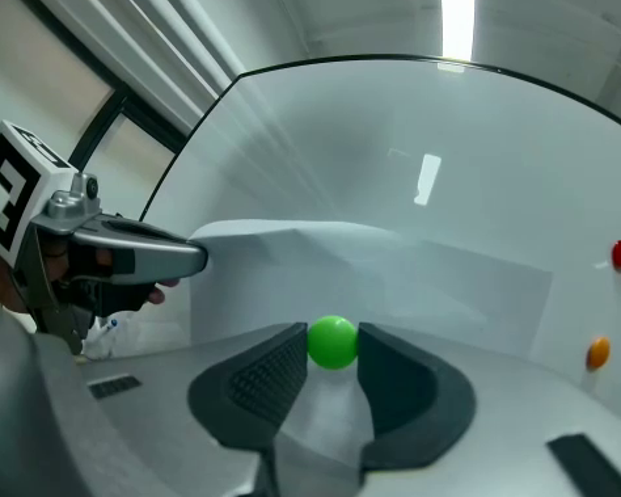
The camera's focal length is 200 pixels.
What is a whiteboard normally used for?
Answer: A whiteboard is normally used for writing or drawing with erasable markers.
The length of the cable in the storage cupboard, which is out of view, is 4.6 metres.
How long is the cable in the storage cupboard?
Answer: The cable in the storage cupboard is 4.6 metres long.
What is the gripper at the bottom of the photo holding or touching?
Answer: It is holding a round, bright green object between its two dark fingers.
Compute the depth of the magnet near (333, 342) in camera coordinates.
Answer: about 10.8 centimeters
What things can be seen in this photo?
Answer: A whiteboard, a sheet of paper, round green, red and orange objects, dark gripper fingers, a second hand-held device with a black and white marker, and a ceiling light are in view.
